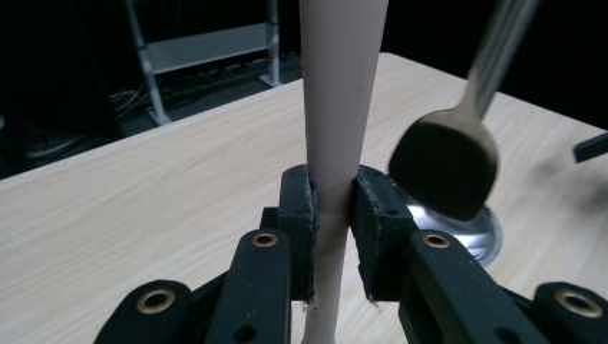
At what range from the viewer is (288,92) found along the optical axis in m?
0.56

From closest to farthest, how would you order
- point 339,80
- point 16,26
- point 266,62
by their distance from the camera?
point 339,80
point 16,26
point 266,62

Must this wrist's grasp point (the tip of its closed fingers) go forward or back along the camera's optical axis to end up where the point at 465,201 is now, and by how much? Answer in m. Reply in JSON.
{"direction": "forward", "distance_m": 0.114}

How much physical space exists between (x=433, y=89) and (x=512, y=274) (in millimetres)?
403

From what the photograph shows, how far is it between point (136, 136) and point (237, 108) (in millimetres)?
157

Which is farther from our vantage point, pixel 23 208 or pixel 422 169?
pixel 23 208

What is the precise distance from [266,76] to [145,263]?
6.479ft

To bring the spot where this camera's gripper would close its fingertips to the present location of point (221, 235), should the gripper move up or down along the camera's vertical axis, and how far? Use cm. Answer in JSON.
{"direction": "down", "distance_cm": 5.7}

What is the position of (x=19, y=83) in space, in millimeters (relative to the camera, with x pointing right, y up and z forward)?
(-1203, 374, 1306)

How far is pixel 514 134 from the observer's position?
494 mm

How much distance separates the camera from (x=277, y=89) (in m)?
0.57

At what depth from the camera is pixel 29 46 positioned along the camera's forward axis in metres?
1.15

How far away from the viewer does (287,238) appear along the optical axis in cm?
7.0

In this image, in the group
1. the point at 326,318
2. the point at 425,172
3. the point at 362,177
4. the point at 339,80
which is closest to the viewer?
the point at 339,80

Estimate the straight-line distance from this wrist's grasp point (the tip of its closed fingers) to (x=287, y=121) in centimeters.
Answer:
38.9

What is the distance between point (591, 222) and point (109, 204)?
1.797 feet

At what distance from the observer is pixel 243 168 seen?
0.40 meters

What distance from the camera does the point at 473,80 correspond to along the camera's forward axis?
0.25 meters

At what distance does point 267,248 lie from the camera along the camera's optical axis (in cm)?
6.7

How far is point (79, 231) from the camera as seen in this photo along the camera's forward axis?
31.4 cm

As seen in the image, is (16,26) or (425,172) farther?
(16,26)

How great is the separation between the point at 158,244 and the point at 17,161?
54.06 inches

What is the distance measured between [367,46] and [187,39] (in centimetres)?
178.5

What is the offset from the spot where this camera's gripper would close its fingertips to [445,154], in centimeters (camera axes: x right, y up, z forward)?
(9.4, 2.1, 11.5)

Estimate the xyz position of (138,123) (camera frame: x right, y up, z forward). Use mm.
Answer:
(-893, 260, 1668)

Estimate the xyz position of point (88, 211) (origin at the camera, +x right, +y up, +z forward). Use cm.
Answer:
(-23.4, -4.2, 33.4)
